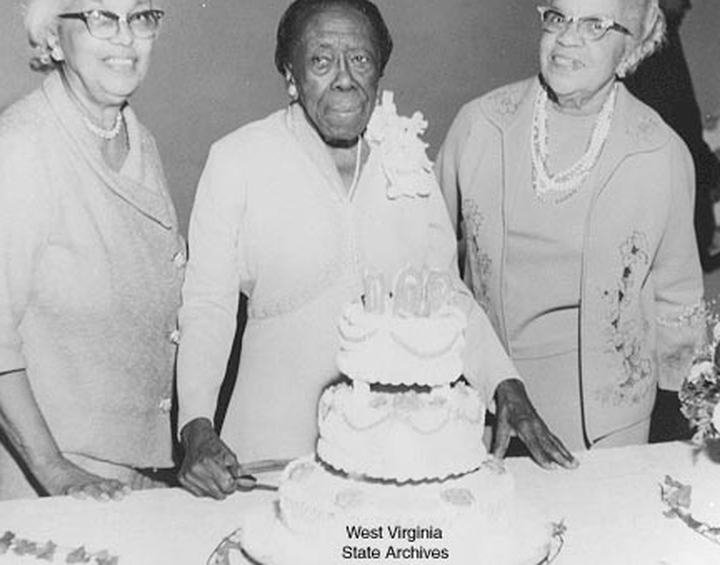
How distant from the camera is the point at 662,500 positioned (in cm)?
241

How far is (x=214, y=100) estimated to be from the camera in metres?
4.15

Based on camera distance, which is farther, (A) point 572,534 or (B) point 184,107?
(B) point 184,107

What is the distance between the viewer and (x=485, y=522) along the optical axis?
201 cm

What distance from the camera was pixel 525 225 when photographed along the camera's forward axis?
3.21 metres

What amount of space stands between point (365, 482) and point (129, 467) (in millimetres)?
1090

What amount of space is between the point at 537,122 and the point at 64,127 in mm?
1384

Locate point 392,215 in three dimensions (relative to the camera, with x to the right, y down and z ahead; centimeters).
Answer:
(8, -17, 284)

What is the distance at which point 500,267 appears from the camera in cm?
323

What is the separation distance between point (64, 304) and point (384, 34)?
103 centimetres

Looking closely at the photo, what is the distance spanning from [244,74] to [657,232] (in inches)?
68.9

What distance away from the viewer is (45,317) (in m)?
2.66

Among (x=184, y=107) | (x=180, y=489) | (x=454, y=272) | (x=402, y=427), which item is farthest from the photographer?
(x=184, y=107)

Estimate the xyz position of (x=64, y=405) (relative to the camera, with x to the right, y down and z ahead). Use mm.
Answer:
(-734, 306, 2743)

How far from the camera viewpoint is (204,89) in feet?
13.6

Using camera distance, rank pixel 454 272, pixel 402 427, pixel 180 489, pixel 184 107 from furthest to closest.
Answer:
pixel 184 107 → pixel 454 272 → pixel 180 489 → pixel 402 427

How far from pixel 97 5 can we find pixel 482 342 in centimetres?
128

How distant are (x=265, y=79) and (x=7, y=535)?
2.47m

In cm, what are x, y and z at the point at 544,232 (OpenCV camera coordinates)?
(53, -14, 320)

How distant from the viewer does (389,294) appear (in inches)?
90.4

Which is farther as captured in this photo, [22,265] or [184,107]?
[184,107]

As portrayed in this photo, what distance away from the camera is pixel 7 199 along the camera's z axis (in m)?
2.51

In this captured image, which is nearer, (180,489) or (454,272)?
(180,489)
